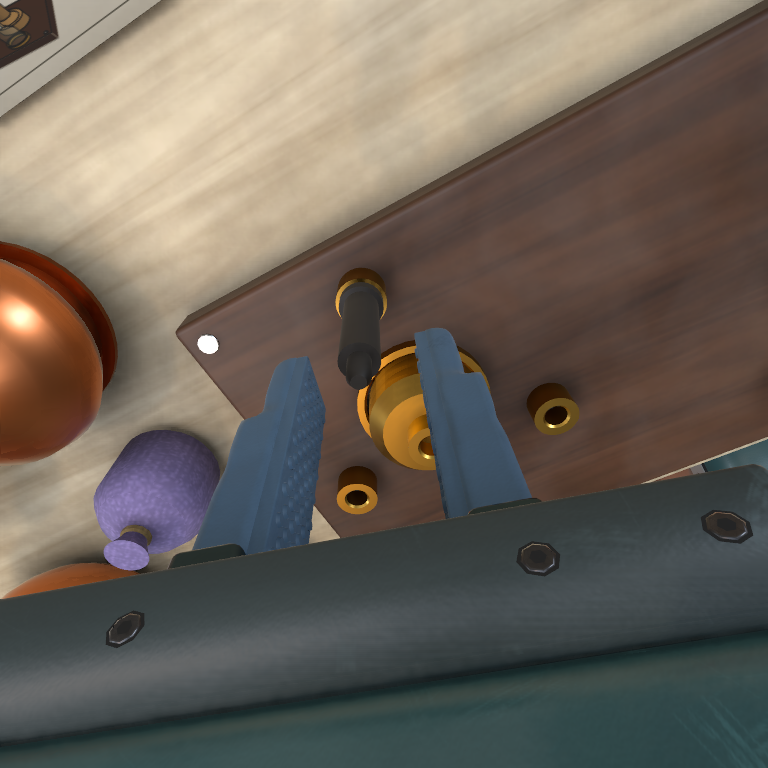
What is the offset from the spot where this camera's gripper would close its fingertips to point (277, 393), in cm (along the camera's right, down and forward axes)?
(-2.3, 0.6, -2.1)

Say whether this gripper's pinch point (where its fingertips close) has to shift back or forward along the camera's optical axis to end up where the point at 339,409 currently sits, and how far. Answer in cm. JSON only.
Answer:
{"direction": "forward", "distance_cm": 9.6}

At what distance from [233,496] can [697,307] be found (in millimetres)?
220

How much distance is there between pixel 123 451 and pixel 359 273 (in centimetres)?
16.0

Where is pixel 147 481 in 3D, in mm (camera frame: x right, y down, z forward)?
(-113, 46, 240)

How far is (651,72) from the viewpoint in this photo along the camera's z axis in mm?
181

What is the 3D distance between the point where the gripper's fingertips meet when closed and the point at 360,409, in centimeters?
9.1

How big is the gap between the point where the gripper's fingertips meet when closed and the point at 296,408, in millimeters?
34

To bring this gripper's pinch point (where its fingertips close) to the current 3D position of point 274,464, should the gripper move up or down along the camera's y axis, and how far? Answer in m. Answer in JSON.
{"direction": "down", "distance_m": 0.021}

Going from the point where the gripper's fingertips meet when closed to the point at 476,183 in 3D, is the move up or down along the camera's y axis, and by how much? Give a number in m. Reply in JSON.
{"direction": "up", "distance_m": 0.075}

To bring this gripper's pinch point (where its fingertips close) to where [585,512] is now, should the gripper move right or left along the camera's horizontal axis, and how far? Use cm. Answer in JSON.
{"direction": "right", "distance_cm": 2.9}

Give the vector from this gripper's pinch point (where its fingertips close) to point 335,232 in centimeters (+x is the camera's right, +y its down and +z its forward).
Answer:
(-1.7, -6.4, 7.2)

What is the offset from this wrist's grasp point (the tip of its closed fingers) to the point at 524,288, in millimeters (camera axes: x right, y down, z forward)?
(66, -38, 67)

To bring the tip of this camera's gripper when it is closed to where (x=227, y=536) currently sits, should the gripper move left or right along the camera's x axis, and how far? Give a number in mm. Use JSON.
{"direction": "left", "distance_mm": 23}

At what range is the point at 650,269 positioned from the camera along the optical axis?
216 millimetres

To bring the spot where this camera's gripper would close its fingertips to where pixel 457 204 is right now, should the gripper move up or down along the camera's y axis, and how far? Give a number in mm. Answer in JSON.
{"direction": "up", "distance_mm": 68}

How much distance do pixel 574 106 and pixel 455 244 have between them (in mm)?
68

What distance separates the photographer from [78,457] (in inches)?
11.19

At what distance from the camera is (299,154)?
208mm

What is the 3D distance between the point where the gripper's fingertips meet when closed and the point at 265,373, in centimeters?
9.9
